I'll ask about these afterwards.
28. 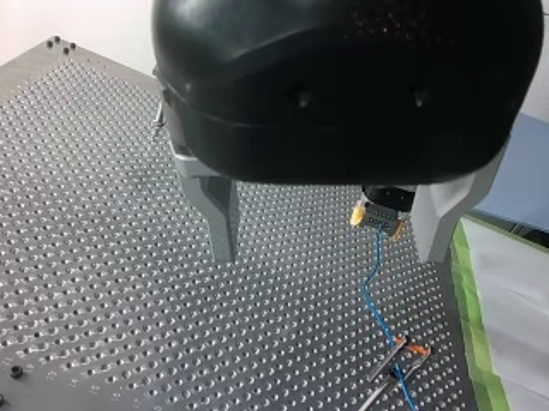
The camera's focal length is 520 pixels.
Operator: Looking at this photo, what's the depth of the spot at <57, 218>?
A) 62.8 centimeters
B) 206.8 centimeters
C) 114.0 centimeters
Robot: A
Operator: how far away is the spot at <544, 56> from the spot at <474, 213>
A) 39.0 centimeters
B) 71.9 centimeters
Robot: B
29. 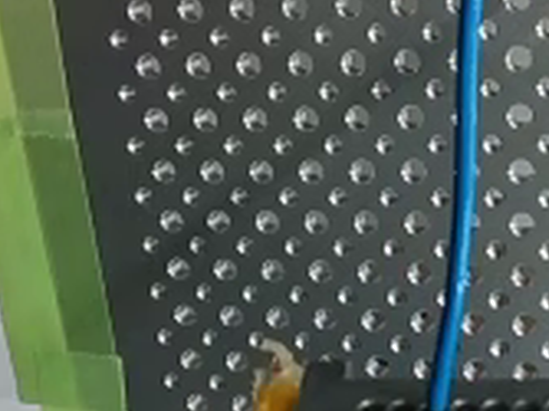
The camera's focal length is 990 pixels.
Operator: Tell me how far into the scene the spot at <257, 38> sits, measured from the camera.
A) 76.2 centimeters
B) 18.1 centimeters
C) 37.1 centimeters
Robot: C
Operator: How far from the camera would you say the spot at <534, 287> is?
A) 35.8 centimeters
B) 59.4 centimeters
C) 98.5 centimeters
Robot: A
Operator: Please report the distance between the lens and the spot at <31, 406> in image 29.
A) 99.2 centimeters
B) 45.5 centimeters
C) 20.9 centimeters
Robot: B
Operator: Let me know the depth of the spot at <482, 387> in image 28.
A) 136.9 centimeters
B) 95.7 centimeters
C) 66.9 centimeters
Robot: C
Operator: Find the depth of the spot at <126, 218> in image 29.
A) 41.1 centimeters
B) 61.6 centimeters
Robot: A
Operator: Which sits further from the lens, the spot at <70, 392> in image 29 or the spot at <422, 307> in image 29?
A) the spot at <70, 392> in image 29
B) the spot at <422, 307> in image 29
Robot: A
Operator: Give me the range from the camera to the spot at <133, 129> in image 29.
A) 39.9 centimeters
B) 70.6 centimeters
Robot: A
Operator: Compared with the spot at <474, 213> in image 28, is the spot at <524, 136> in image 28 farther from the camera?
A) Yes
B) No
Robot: A
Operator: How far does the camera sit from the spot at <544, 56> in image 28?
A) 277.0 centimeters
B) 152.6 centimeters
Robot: B
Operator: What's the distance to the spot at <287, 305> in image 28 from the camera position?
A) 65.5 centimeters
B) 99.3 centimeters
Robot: A
